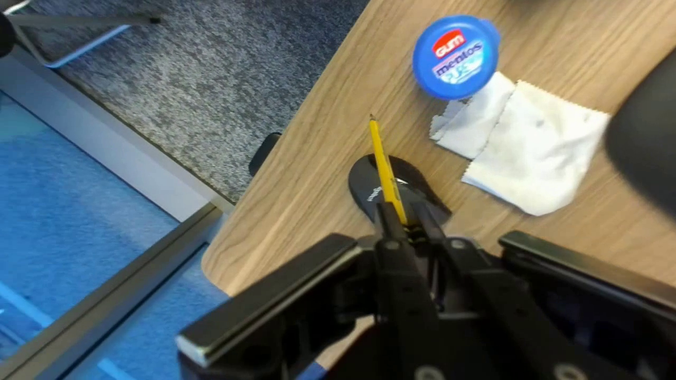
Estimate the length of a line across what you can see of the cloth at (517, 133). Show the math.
Real span ≈ 10.1 cm
Edge pixels: (492, 193), (537, 88)
Span in pixels = √((537 - 492)² + (193 - 88)²) = 114 px
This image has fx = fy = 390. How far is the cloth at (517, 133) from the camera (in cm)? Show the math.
Distance from the camera = focal length · real span / span in pixels = 390 · 10.1 / 114 = 34.6 cm
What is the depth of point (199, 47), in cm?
117.2
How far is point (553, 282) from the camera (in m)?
0.110
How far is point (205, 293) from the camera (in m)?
1.197
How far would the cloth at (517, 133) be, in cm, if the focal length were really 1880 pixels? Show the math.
Distance from the camera = focal length · real span / span in pixels = 1880 · 10.1 / 114 = 166.6 cm
